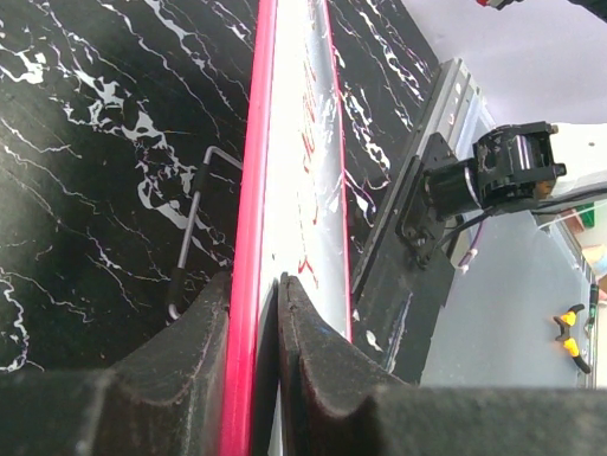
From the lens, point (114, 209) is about 336 mm away.
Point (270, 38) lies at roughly 163 mm from the camera.
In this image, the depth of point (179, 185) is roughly 380 mm.
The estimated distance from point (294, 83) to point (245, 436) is 130 mm.
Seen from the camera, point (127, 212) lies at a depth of 342 mm.
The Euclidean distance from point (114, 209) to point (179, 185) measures 59 mm.
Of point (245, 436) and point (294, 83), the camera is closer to point (245, 436).
